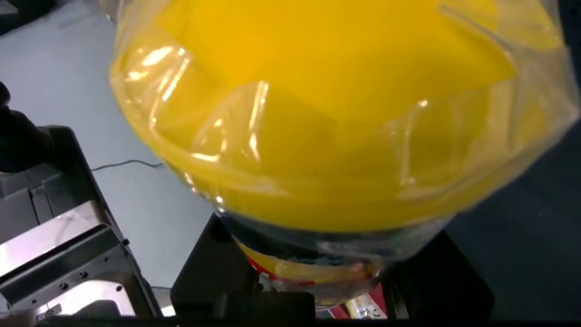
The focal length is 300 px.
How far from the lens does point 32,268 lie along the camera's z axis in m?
0.38

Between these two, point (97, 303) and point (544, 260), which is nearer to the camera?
point (544, 260)

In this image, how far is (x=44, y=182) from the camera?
0.45m

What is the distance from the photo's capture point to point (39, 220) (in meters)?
0.42

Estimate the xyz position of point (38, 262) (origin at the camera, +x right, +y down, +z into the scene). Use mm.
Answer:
(-321, 126, 385)

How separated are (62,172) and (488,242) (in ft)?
1.82

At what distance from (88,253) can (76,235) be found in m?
0.03

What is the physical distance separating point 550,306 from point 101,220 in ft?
1.60

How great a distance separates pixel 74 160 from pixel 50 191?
0.06 meters

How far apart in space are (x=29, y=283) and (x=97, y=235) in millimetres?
92

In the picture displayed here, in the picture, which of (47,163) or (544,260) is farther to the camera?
(47,163)

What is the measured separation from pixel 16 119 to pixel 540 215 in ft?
2.02

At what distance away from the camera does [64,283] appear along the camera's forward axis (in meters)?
0.39

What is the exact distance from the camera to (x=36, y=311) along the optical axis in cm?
36.9

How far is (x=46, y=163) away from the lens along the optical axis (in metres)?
0.47

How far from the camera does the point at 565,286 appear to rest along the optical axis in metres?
0.20

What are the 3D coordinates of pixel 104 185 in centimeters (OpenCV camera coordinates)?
(-86.5, 10.0, 141.1)

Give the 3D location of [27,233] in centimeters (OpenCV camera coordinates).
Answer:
(-35.1, 9.4, 40.3)

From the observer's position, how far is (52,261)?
38.7 centimetres

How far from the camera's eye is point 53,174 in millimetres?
455
